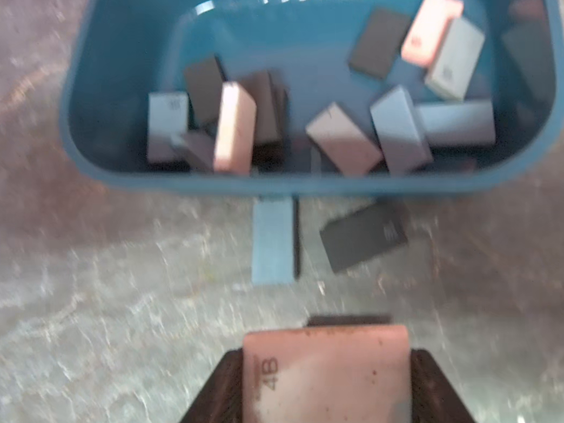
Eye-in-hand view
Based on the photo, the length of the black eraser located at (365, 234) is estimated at 2 inches.
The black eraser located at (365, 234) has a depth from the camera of 8 inches.
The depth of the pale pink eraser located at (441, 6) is 9 inches.
